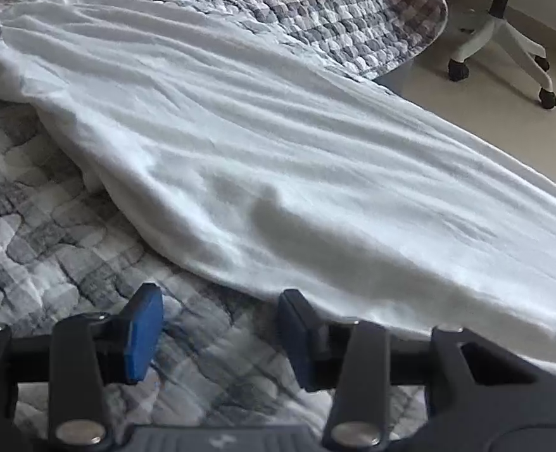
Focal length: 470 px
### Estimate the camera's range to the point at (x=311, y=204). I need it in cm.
Somewhere near 20.5 cm.

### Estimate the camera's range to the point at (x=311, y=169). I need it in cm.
Somewhere near 22.0 cm.

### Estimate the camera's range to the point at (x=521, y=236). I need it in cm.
Somewhere near 21.4 cm.

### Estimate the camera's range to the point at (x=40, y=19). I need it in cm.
Somewhere near 29.1 cm.

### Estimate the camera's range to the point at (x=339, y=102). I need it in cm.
Somewhere near 26.7 cm.

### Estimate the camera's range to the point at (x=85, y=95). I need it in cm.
Somewhere near 22.5 cm.

